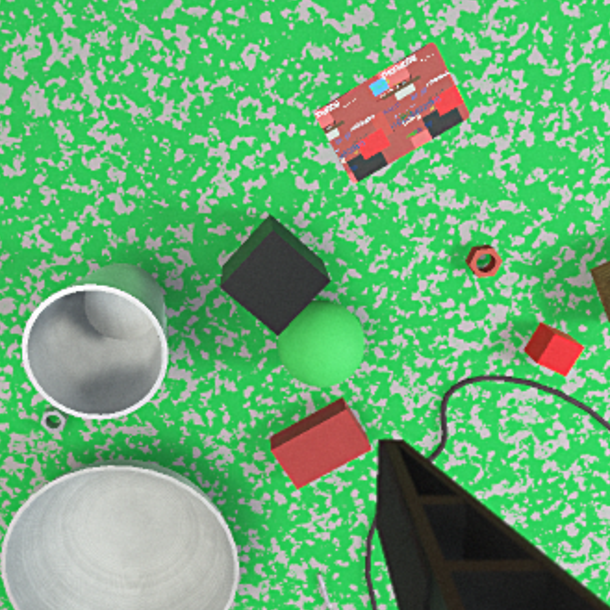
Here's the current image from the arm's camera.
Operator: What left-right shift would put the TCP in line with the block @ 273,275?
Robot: Right by 0.024 m
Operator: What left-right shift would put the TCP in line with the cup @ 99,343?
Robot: Left by 0.092 m
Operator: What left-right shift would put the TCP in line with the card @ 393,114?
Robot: Right by 0.101 m
